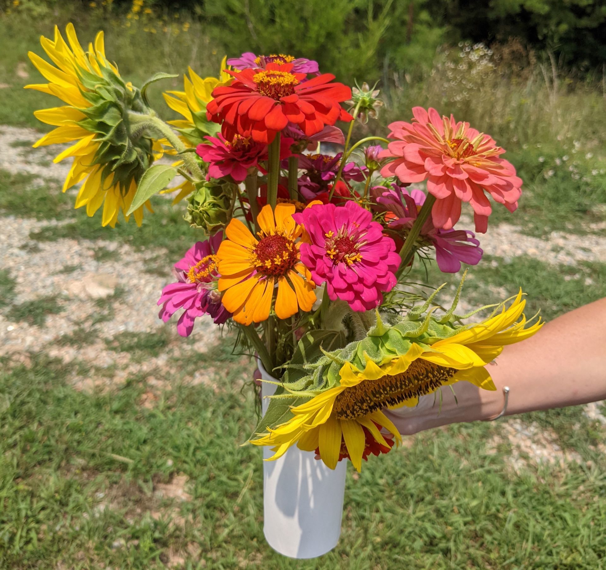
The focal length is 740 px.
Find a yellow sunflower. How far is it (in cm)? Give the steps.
Location: (392, 381)
Edges: (256, 444), (523, 308)
Apparent span = √((523 - 256)² + (444 - 308)²) = 300 px
Physical span ≈ 19.8 cm
Distance from the camera = focal length · physical span / apparent span = 740 · 19.8 / 300 = 48.8 cm
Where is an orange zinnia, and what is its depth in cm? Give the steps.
Location: (264, 268)
Edges: (259, 321), (268, 205)
Apparent span = √((268 - 259)² + (321 - 205)²) = 116 px
Physical span ≈ 8.0 cm
Distance from the camera = focal length · physical span / apparent span = 740 · 8.0 / 116 = 51.0 cm
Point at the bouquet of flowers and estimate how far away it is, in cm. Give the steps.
Location: (299, 246)
Edges: (70, 24), (419, 395)
Apparent span = √((419 - 70)² + (395 - 24)²) = 509 px
Physical span ≈ 36.7 cm
Distance from the camera = focal length · physical span / apparent span = 740 · 36.7 / 509 = 53.4 cm
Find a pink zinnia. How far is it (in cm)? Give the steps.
Location: (451, 166)
Edges: (389, 126), (515, 207)
Apparent span = √((515 - 389)² + (207 - 126)²) = 150 px
Physical span ≈ 10.0 cm
Distance from the camera = focal length · physical span / apparent span = 740 · 10.0 / 150 = 49.3 cm
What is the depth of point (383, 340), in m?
0.482
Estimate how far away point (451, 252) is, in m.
0.559
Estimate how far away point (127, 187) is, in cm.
57.3
